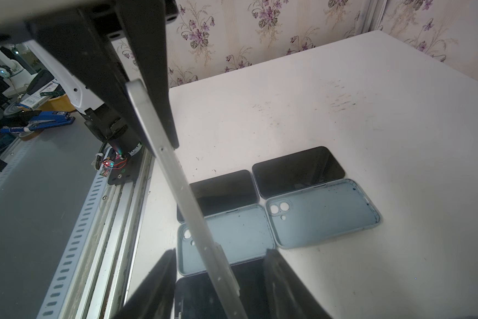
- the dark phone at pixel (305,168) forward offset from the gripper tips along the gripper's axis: 22.1 cm
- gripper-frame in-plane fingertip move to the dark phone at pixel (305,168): Right by 15.9 cm; down by 8.6 cm
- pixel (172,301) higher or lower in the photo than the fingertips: Lower
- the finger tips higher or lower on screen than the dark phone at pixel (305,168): Lower
